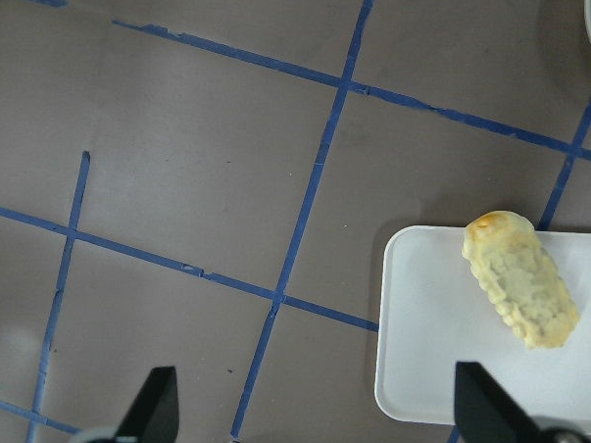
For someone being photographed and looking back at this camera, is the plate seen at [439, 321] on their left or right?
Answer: left
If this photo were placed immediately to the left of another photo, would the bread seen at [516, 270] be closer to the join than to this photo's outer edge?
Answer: yes
